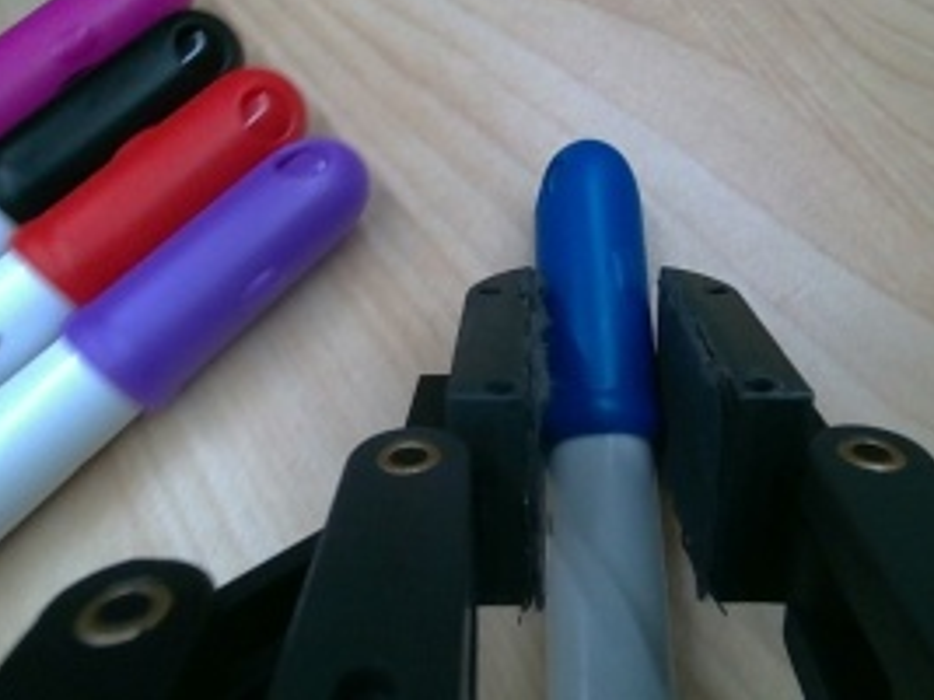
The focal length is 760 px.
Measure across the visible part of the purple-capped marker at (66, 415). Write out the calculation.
Real span ≈ 1.4 cm
Endpoints: (27, 369), (95, 448)
Span in the image = √((95 − 27)² + (448 − 369)²) = 104 px
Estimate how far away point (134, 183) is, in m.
0.11
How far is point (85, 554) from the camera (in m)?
0.10
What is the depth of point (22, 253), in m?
0.10
